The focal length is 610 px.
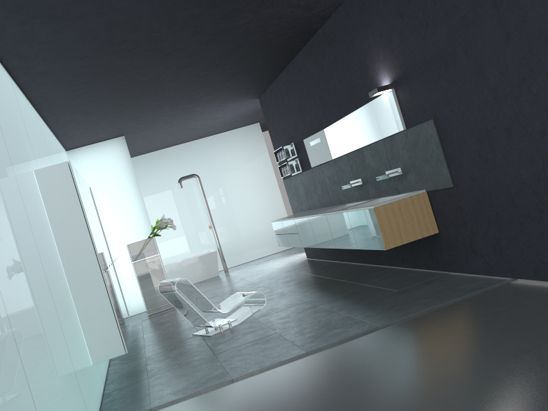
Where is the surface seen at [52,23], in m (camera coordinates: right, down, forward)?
(-2.17, -1.78, 5.93)

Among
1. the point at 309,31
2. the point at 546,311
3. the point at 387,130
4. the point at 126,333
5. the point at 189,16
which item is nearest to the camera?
the point at 546,311

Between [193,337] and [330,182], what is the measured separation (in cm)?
389

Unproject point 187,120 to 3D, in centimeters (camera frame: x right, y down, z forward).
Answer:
(-196, -192, 1382)

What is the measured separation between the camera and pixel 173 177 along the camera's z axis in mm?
17140

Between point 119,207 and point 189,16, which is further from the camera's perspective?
point 119,207

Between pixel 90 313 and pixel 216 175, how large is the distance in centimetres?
1101

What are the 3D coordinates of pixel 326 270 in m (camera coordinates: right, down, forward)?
(0.95, 1.18, 11.15)

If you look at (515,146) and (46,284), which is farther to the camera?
(515,146)

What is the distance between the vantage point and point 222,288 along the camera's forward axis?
13.1 m

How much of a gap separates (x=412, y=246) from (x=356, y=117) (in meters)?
2.00

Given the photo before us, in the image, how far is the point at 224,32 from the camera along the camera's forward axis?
7972 mm

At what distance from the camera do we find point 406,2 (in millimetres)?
6818

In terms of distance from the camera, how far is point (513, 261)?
634cm

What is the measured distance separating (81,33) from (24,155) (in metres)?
1.42

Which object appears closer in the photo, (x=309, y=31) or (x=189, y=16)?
(x=189, y=16)

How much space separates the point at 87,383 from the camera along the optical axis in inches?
229

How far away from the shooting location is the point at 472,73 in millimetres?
6073

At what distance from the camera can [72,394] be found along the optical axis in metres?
4.83

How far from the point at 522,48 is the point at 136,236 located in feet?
31.2

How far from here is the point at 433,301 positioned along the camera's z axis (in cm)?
648

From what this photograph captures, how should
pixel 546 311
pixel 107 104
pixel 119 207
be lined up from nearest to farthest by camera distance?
pixel 546 311 → pixel 107 104 → pixel 119 207

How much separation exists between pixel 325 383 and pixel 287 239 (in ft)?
23.2
